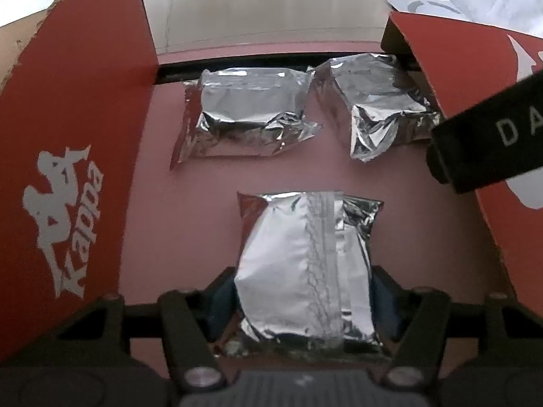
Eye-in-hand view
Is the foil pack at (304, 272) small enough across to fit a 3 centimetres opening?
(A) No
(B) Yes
A
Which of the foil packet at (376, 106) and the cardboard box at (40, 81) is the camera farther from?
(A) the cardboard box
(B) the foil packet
B
